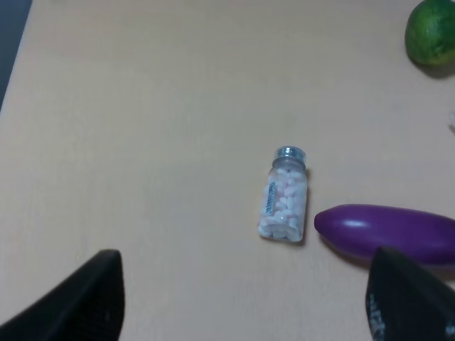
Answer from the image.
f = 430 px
Please report the distance between the fingertips and the silver cap.
27.1cm
Is the gripper going to be short of the bottle even after moving 50cm in the direction it points?
no
How far to the side of the end effector does the bottle lie?
right by 3.9cm
Tell me the distance from the viewpoint to the eggplant @ column 356, row 230.
33.6cm
